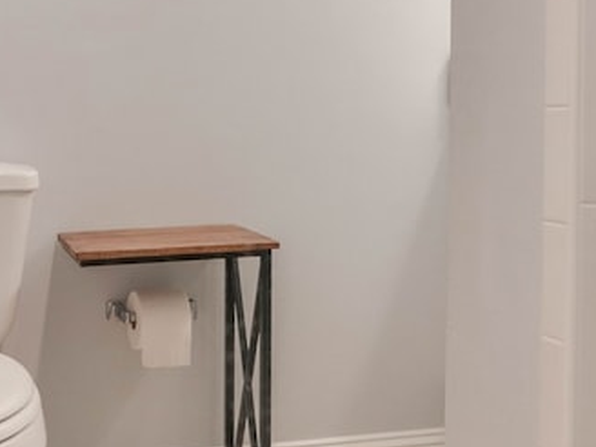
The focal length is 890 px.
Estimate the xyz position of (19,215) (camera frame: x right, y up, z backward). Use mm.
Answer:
(-670, 20, -2132)

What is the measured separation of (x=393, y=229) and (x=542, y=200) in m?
1.72

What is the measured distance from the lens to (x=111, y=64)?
7.80ft

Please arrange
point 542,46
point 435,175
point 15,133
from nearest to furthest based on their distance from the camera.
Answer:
point 542,46 → point 15,133 → point 435,175

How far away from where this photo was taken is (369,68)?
2.62m

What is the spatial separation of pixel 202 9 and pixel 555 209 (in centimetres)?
169

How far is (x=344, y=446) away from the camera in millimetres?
2669

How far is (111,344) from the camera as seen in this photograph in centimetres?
243

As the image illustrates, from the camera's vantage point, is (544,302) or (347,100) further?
(347,100)

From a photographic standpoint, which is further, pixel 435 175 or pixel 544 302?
pixel 435 175

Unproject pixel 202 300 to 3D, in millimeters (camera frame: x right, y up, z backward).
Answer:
(-267, -215, -2500)

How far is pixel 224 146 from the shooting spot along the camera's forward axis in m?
2.49

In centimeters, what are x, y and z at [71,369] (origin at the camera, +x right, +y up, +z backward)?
(-61, -39, -240)

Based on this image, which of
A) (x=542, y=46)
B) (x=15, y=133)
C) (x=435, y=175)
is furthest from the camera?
(x=435, y=175)

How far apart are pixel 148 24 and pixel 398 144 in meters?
0.82

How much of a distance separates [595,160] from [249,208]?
1660 mm

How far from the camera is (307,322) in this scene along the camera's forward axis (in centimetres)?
261

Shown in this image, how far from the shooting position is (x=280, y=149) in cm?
255

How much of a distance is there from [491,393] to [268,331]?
119 cm

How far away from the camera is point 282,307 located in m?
2.58

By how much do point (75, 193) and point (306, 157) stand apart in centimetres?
66

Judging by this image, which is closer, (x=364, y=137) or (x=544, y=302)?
(x=544, y=302)

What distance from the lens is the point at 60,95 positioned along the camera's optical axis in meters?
2.33
